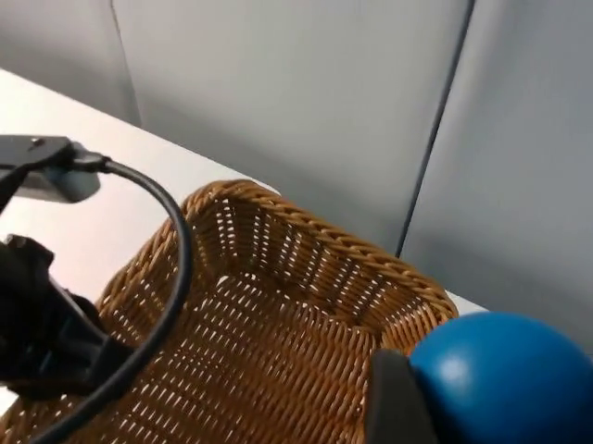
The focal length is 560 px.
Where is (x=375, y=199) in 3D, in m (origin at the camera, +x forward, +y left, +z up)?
(0.603, -0.086, 0.041)

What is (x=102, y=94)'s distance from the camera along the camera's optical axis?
2.485 ft

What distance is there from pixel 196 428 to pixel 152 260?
5.20 inches

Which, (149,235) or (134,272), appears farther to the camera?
(149,235)

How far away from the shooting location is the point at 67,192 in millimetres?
270

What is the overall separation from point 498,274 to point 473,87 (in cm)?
21.4

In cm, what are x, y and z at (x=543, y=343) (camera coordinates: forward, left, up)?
(10.9, -4.7, -2.0)

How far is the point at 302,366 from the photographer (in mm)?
463

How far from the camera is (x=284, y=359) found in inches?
18.34

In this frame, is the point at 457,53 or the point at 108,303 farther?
the point at 457,53

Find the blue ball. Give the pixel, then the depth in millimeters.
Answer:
(504, 378), 104 millimeters

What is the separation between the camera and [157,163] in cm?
61.5

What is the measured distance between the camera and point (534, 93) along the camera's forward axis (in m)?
0.43

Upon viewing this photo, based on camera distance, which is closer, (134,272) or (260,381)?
(134,272)

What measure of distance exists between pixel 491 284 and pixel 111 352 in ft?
1.45

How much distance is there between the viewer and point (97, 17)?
66.0 centimetres

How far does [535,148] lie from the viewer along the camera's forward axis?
46.3cm

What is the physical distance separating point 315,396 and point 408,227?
23.2 centimetres
